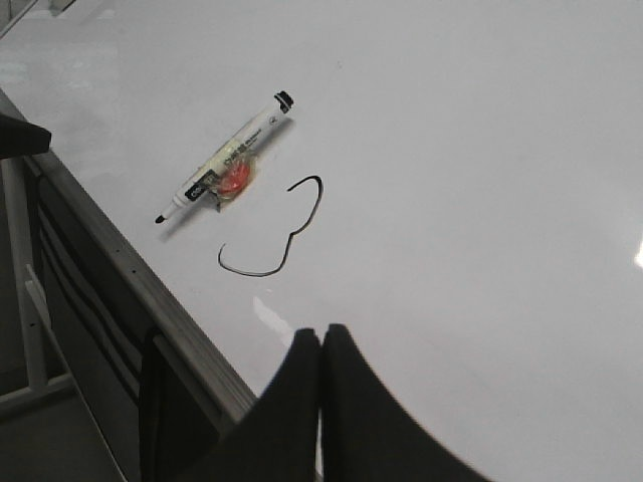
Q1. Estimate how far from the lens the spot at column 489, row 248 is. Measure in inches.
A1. roughly 11.0 inches

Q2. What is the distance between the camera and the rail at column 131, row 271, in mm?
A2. roughly 376 millimeters

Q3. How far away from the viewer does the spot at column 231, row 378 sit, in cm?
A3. roughly 30.3 centimeters

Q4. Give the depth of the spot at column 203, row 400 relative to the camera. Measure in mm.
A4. roughly 308 millimeters

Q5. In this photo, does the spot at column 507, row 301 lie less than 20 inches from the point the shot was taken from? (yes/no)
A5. yes

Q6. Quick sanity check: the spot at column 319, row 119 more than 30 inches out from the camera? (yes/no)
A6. no

